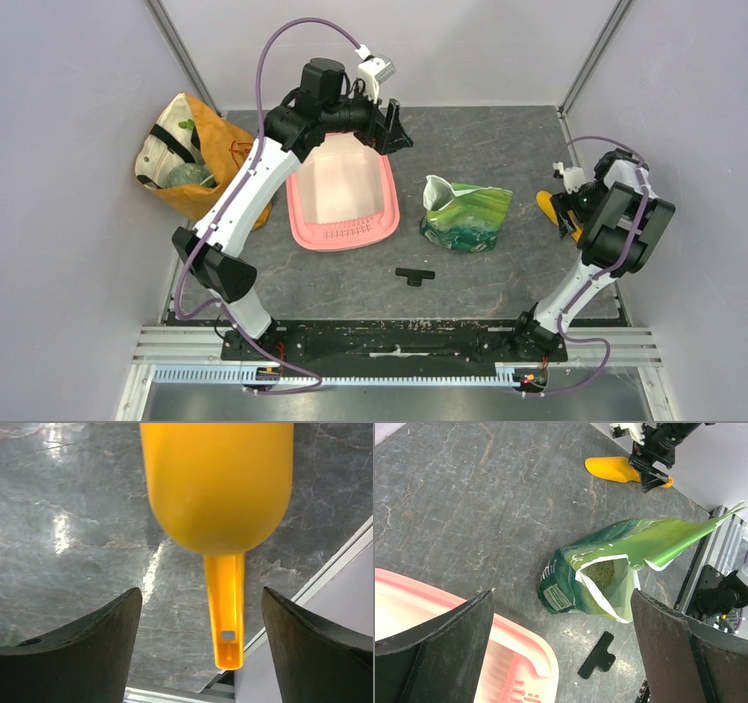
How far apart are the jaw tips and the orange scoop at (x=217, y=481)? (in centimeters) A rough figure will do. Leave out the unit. 8
